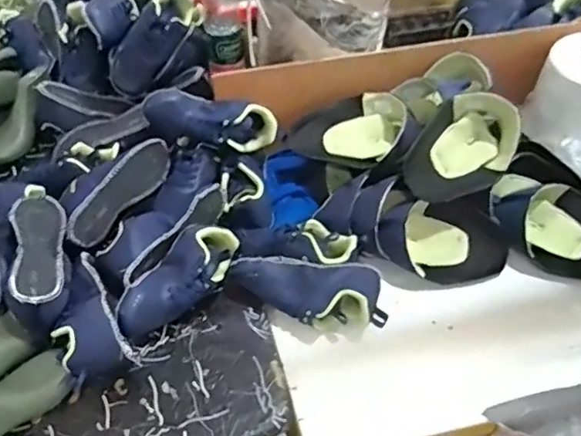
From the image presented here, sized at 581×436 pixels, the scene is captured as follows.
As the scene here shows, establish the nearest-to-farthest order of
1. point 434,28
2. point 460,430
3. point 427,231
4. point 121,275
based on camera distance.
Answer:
point 460,430 → point 121,275 → point 427,231 → point 434,28

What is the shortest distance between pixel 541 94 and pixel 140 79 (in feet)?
2.201

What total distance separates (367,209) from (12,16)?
80.8 centimetres

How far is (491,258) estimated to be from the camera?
819 millimetres

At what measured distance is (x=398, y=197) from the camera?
2.743ft

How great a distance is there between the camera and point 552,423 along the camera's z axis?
0.680m

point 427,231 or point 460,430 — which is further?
point 427,231

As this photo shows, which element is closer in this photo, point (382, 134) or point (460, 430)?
point (460, 430)

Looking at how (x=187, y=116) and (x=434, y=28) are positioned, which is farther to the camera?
(x=434, y=28)

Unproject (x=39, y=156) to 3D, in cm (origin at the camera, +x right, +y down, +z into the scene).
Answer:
(-43.5, -10.1, 96.3)

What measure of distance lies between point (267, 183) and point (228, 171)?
7.6 cm

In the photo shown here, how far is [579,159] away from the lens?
0.893m

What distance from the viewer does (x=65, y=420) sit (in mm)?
613

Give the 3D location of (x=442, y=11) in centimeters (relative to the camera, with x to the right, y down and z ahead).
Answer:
(29.2, -39.0, 116.4)

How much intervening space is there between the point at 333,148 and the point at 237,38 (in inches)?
12.52

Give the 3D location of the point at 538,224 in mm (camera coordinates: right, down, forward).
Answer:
(374, 17, 857)

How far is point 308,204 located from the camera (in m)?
0.855

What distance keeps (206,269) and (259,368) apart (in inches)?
5.71

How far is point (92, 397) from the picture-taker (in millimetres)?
631

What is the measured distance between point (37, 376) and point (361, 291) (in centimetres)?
42.2

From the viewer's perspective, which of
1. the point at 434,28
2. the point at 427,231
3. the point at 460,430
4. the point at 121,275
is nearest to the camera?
the point at 460,430

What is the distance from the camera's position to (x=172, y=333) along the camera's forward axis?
69.9 cm

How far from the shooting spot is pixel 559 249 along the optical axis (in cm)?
84.3
